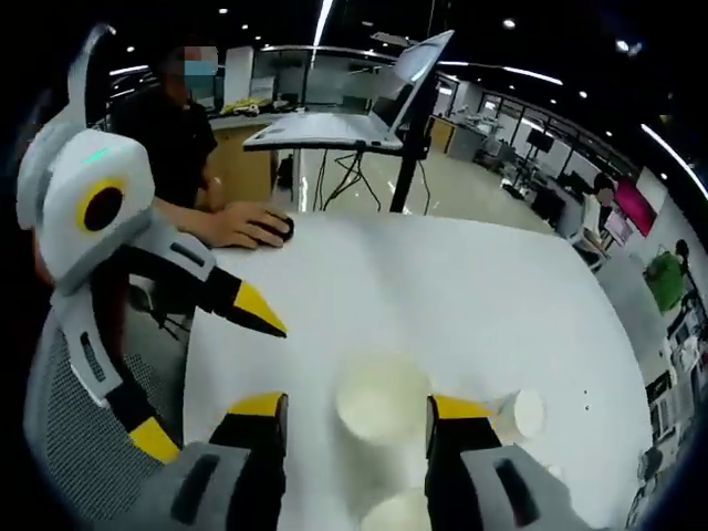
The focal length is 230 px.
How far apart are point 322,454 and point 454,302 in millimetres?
275

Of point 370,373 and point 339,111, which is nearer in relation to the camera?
point 370,373

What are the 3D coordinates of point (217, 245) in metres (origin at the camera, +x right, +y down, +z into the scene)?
(-0.226, -0.065, 0.329)

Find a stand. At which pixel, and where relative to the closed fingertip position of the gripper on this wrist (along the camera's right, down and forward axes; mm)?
(408, 166), offset (118, -342, 374)

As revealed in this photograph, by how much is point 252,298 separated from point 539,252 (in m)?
0.717

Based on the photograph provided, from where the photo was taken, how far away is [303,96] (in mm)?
3899

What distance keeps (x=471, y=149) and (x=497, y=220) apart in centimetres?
254.8

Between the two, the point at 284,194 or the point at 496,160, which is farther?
the point at 496,160

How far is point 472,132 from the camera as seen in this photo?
3421mm

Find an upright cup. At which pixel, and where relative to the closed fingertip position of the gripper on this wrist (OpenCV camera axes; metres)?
[382, 401], offset (0.017, 0.068, 0.096)

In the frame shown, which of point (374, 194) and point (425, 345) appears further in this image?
point (374, 194)

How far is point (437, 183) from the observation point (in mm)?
2673

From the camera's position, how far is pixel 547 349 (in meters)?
0.297

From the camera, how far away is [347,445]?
18.8 cm

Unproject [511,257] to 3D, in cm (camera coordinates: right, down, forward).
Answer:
(37.1, -6.5, 46.0)

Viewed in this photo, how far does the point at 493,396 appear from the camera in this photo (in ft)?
0.777

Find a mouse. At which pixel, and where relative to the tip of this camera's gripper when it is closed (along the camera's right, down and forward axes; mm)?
(290, 231), offset (-118, -142, 236)

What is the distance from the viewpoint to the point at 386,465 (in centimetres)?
17.7

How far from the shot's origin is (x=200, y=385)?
195mm

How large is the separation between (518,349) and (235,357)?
39.7 centimetres
